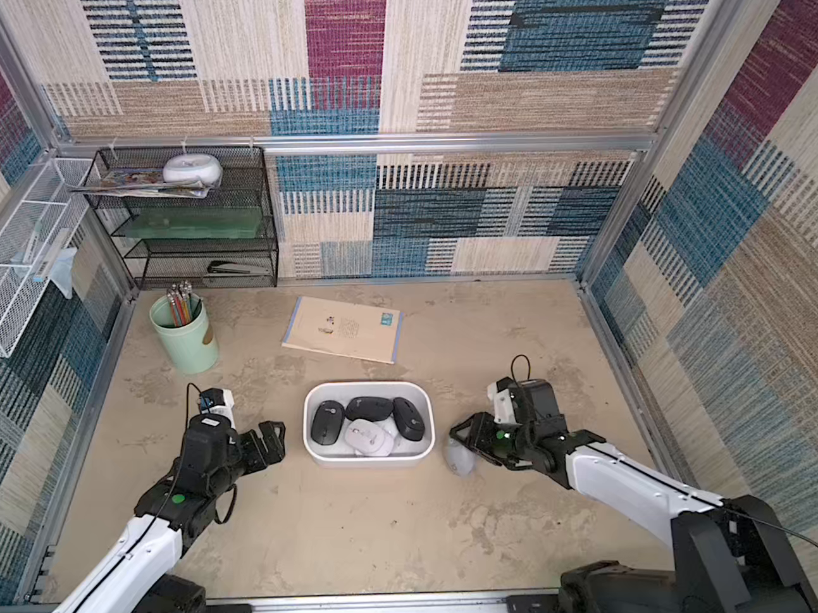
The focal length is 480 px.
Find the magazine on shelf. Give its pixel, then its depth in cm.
(140, 182), 93.4 cm
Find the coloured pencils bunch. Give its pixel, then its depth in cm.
(183, 305), 97.5 cm
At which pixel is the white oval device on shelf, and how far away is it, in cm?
(206, 169), 89.4 cm
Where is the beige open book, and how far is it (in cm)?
(317, 325), 112.9 cm
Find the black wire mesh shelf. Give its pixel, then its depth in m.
(222, 239), 0.950 m
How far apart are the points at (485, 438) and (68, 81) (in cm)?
96.8
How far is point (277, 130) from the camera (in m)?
0.954
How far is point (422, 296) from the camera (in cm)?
120.0
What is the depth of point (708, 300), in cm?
86.3
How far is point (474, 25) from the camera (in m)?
0.809
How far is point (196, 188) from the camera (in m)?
0.816
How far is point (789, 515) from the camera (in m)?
0.715
